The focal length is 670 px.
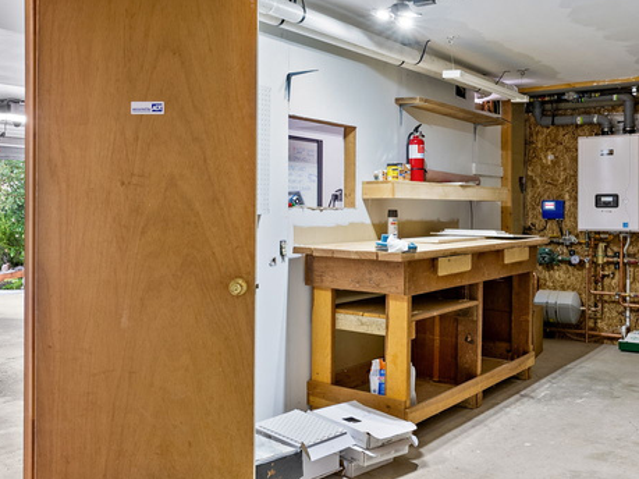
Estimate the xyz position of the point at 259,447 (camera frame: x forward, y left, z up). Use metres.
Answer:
(3.01, 0.27, -0.94)

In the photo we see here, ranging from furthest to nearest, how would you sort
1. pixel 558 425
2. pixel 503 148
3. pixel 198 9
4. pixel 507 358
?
pixel 503 148, pixel 507 358, pixel 558 425, pixel 198 9

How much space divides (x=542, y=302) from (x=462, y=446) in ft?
10.8

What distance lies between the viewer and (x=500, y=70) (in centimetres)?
572

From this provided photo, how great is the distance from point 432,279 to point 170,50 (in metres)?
1.95

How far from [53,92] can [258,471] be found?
175cm

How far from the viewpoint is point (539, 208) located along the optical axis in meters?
6.92

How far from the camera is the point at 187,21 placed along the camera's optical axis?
8.51 ft

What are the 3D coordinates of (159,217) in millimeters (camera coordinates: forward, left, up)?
(2625, 632, 85)

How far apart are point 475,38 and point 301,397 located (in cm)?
270

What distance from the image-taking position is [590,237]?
21.9ft

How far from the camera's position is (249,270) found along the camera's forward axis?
2.63 metres

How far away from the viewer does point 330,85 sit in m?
4.19

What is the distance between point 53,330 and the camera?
2.65 metres

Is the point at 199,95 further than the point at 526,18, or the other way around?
the point at 526,18

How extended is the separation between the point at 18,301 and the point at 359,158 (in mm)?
6759

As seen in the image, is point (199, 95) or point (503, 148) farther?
point (503, 148)

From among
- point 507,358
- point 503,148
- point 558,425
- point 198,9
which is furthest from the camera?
point 503,148

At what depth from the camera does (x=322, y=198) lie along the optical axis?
15.1ft

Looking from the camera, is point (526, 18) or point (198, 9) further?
point (526, 18)

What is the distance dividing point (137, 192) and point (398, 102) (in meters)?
2.68

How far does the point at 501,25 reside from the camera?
169 inches

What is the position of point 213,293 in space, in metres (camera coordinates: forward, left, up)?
(2.63, 0.42, -0.21)
